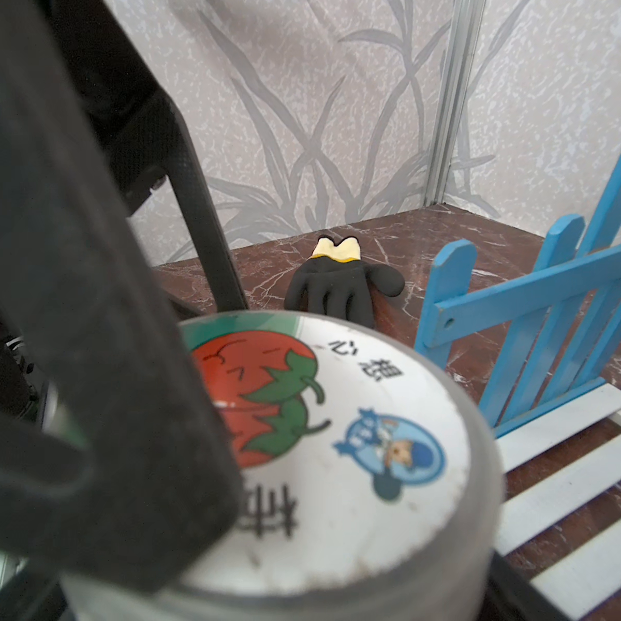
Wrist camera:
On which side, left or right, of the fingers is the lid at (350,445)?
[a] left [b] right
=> [b] right
